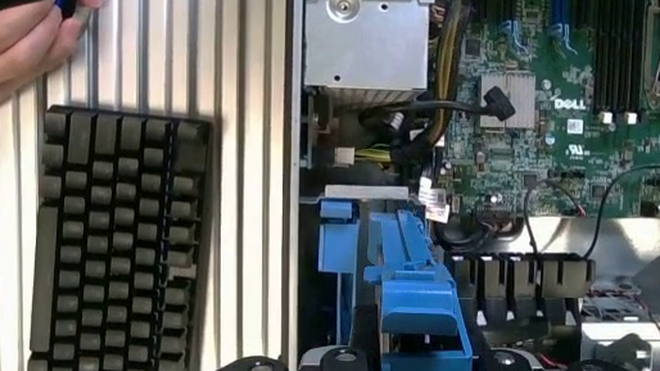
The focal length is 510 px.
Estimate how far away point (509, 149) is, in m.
0.416
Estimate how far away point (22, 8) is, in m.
0.344
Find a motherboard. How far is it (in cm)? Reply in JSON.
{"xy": [627, 26], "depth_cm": 41.2}
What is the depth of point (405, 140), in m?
0.406
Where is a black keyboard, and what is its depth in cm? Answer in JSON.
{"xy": [122, 180], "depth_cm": 39.1}
